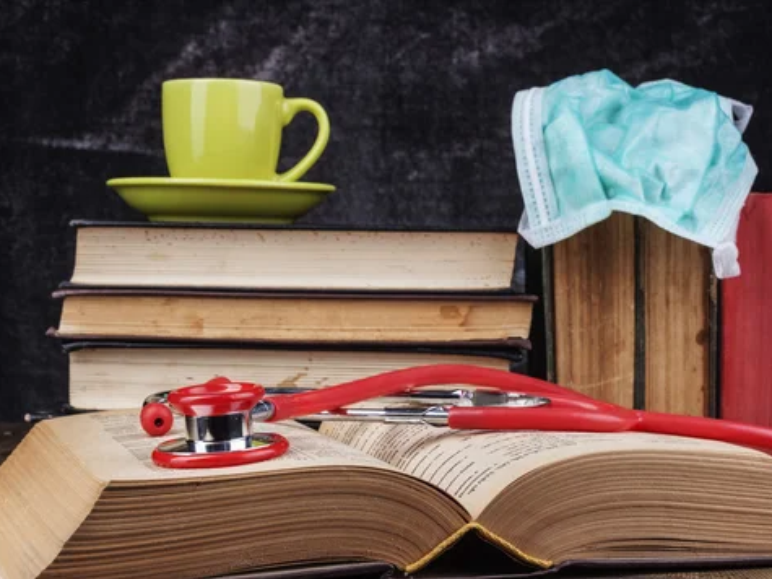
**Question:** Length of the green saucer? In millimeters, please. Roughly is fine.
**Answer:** 115mm

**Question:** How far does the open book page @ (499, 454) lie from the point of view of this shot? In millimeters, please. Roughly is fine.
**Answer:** 849mm

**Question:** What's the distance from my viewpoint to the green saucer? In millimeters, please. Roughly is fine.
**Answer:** 1046mm

